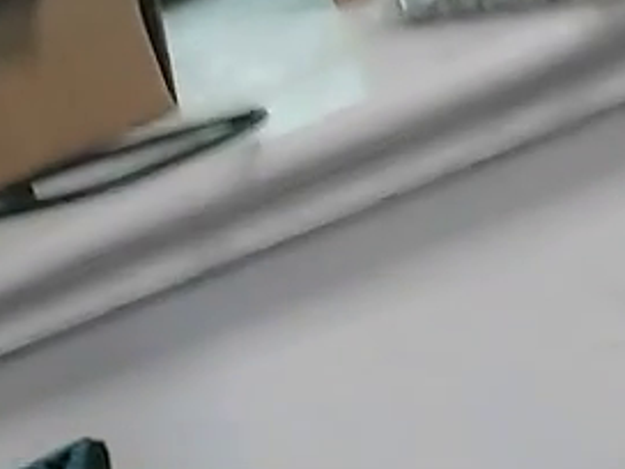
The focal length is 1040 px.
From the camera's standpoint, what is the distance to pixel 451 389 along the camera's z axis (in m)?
0.345

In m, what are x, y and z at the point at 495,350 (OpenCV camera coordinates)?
(0.058, 0.037, 0.343)

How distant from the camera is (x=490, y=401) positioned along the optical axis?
13.62 inches

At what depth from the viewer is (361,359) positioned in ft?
1.130

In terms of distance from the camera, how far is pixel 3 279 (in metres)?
0.349

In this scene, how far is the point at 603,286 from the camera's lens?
343mm

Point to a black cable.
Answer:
[19, 198]

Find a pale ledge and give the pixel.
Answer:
(419, 88)

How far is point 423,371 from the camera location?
34.4 centimetres

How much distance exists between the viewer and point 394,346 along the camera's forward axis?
0.344 m

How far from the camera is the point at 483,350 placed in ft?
1.126
